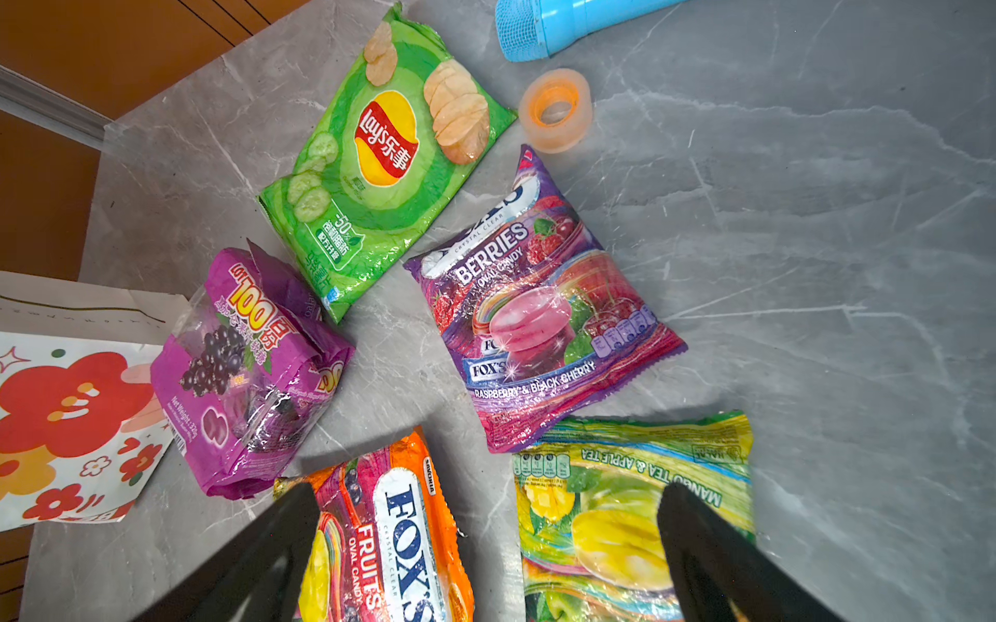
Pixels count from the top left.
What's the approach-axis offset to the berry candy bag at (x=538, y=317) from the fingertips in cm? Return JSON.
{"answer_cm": 13.0}
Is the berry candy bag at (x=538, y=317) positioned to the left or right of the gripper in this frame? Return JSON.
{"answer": "right"}
